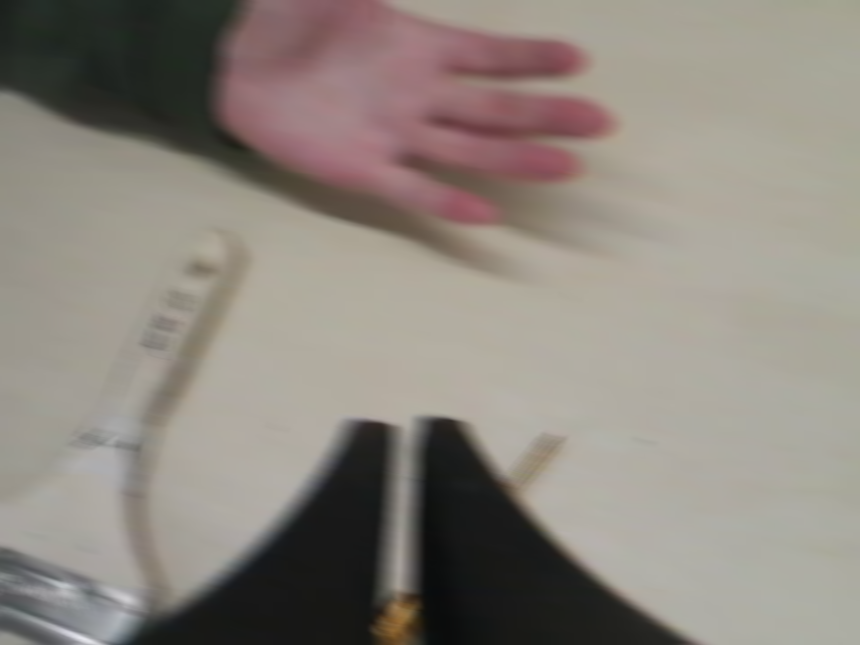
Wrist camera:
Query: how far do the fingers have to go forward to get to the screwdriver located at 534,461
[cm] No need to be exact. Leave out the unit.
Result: 17
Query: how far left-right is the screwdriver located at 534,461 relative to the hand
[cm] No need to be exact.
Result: right: 5
